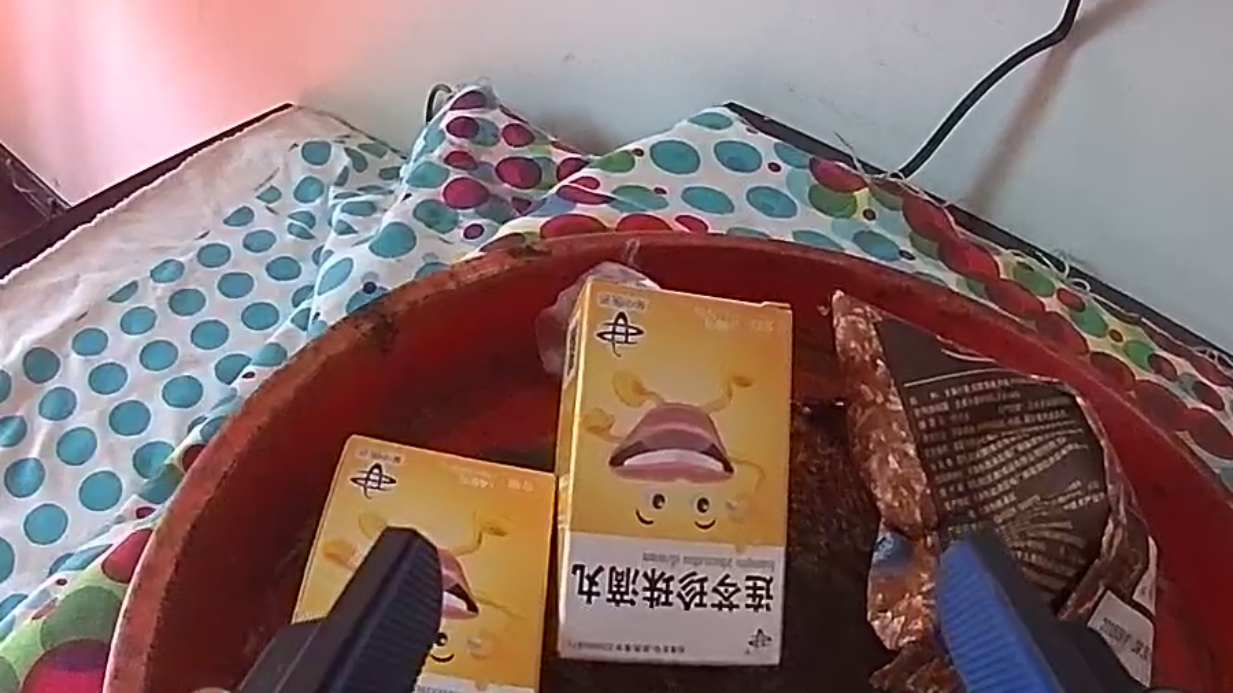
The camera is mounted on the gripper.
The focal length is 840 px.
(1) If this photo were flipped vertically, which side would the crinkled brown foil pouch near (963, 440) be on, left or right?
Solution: Right
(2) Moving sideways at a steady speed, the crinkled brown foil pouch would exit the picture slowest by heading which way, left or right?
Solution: Left
